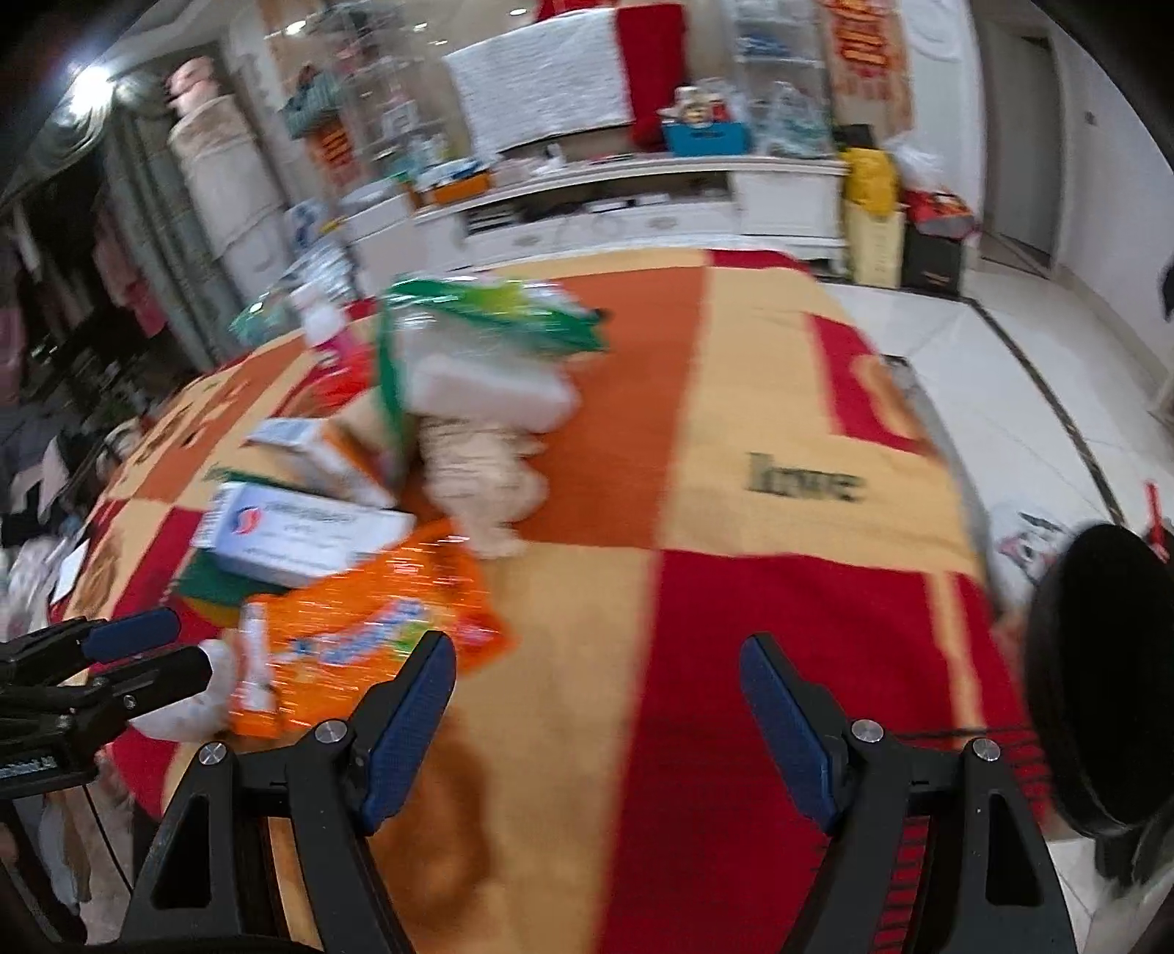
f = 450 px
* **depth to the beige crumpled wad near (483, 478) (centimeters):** 20
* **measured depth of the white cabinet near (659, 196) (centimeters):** 143
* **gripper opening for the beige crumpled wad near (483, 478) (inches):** 2
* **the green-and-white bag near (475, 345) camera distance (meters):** 0.20
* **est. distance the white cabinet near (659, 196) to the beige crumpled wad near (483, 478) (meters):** 1.78
